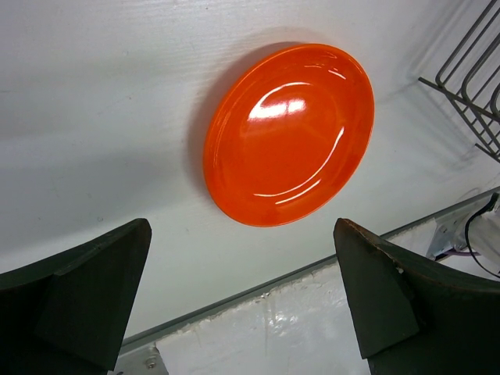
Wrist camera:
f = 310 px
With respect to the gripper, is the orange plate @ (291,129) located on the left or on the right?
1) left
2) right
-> 2) right
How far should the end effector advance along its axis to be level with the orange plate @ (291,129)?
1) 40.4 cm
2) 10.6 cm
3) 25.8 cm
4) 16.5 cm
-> 2) 10.6 cm
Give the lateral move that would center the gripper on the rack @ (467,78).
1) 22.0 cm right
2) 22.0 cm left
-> 1) 22.0 cm right
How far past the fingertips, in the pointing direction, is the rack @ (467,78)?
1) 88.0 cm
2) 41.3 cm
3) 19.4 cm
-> 3) 19.4 cm
